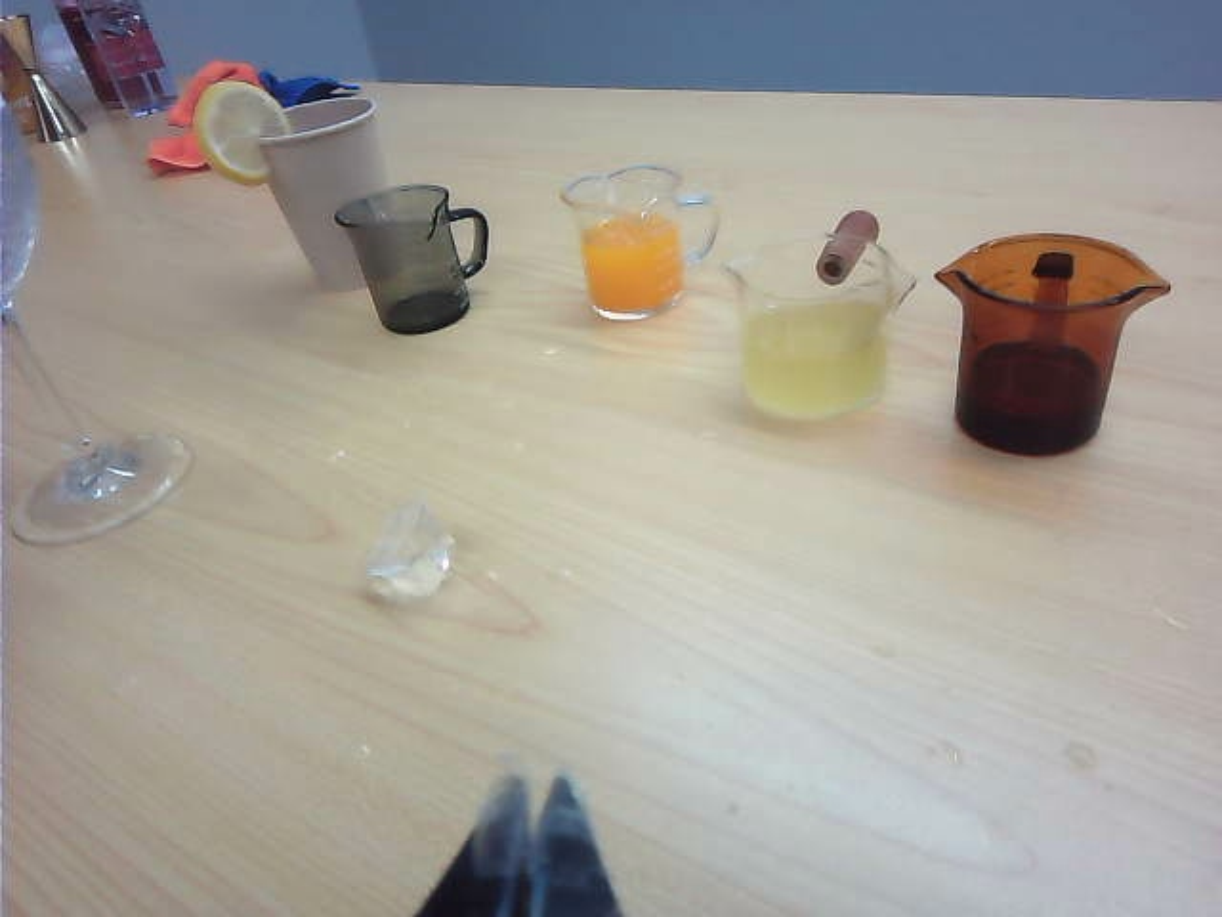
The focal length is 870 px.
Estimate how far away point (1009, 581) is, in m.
0.27
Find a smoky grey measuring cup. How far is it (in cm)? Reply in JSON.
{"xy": [411, 258], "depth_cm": 44.2}
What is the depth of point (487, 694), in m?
0.26
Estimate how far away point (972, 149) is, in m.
0.56
